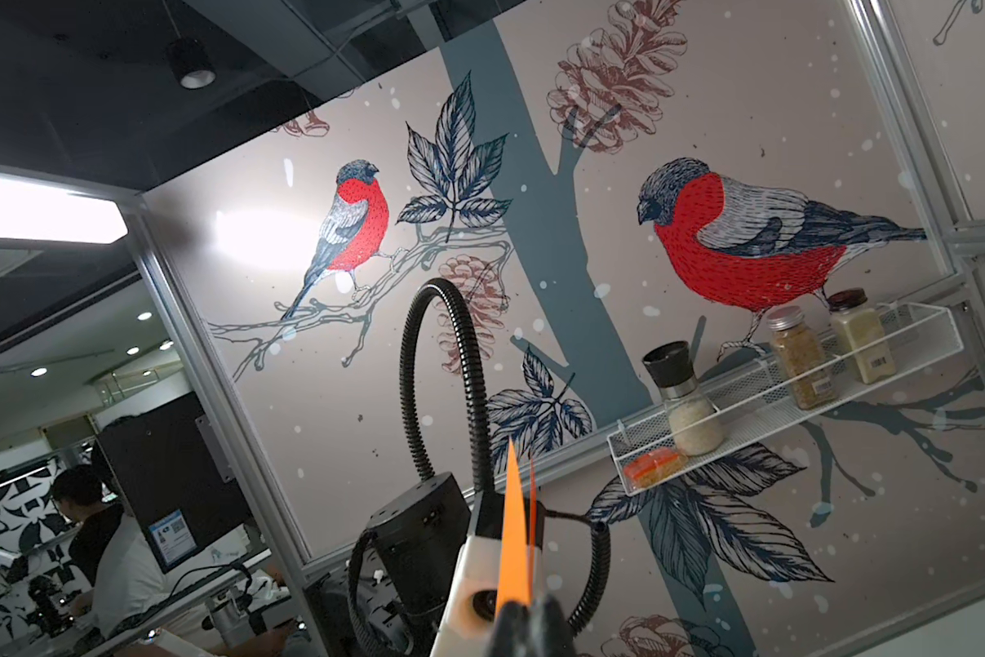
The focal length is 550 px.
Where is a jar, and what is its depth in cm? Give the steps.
Pixel: (794, 340)
Opposite edges: (779, 307), (821, 404)
Size in the image = √((821 - 779)² + (404 - 307)²) = 106 px
Physical size ≈ 12.4 cm
Distance = focal length · physical size / size in the image = 550 · 12.4 / 106 = 64.3 cm
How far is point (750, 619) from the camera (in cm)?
81.8
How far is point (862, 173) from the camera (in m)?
0.770
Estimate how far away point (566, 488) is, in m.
0.818
